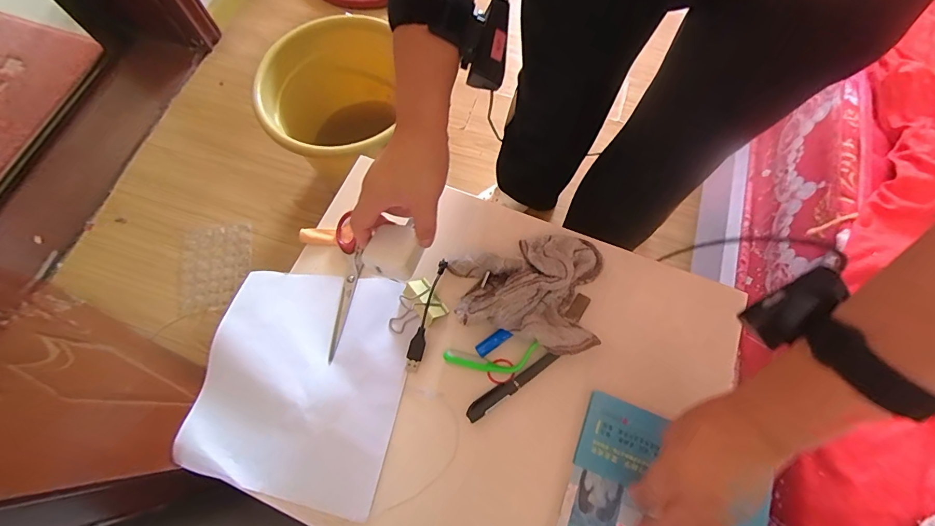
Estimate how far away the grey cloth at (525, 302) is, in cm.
44.3
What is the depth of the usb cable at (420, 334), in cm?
45.1
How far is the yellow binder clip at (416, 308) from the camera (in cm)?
44.9
